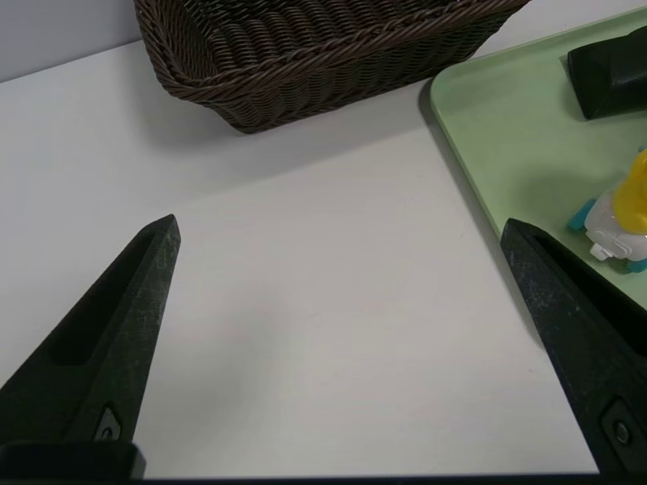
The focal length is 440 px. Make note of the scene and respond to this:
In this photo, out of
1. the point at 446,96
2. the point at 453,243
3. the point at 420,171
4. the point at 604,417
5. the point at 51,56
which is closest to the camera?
the point at 604,417

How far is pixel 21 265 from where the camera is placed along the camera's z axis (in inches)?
14.29

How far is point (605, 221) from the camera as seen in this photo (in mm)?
295

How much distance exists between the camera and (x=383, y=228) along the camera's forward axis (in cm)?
34.6

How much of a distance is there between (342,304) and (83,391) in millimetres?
261

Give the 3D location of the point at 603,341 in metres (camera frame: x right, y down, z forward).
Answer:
(0.051, 0.018, 0.080)

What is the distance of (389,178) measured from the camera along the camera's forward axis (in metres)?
0.363

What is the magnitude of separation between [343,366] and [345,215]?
0.390ft

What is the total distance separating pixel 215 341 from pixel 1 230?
0.767ft

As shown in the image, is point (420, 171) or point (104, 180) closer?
point (420, 171)

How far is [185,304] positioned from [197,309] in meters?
0.011

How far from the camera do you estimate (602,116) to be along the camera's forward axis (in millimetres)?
360

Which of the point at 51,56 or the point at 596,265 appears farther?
the point at 51,56

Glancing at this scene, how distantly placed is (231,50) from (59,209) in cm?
21.9

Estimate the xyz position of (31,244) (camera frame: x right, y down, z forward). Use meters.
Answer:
(-0.257, 0.001, 0.370)

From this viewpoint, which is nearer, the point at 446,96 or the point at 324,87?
the point at 324,87

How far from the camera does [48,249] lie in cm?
36.7

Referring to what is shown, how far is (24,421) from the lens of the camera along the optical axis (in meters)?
0.064

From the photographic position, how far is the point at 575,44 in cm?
39.7

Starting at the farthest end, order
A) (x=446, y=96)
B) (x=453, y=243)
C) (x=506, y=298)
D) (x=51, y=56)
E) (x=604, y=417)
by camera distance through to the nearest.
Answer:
(x=51, y=56) → (x=446, y=96) → (x=453, y=243) → (x=506, y=298) → (x=604, y=417)

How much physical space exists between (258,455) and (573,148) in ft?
1.106

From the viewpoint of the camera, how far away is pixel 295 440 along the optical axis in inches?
11.41

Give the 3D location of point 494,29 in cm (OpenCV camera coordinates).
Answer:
(13.7, -17.0, 35.1)
